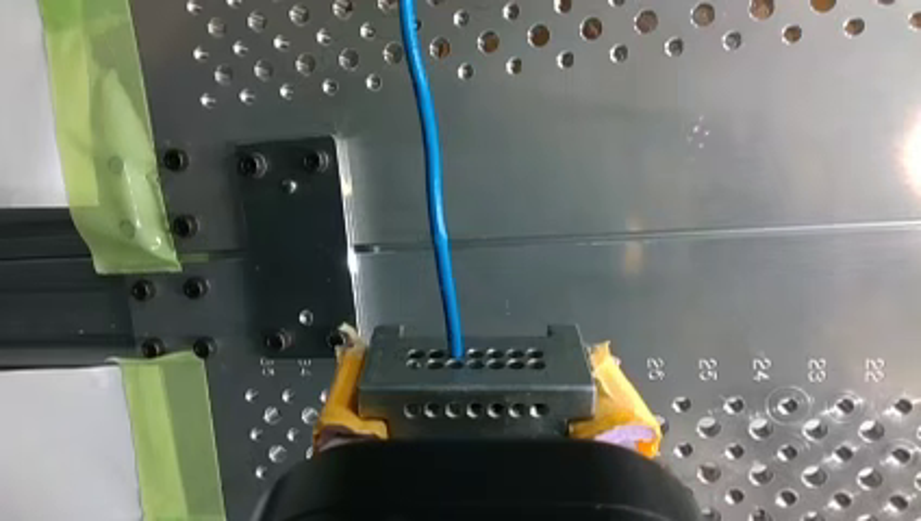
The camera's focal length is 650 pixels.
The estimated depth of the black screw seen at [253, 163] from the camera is 29.1 centimeters.
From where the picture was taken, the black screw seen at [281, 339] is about 30.1 centimeters away.
